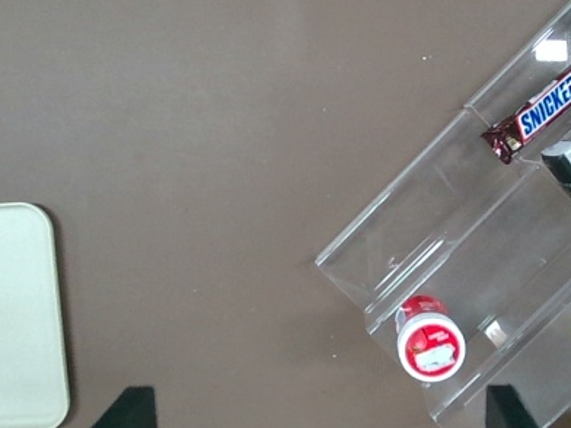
(1) Next: depth of the point at (449, 53) minus depth of the point at (152, 412).
Solution: I'd say 17.5 inches.
(2) Estimate the camera's range to the point at (175, 98).
Solution: It's 24.6 inches away.
(3) I'd like the distance from the camera to the point at (225, 307).
Solution: That's 25.4 inches.
(4) Under 10 inches from the camera, the point at (408, 163)? Yes or no?
Solution: no
(5) Can you tell if the point at (99, 201) is more than 15 inches away from the camera? Yes or no?
Solution: yes
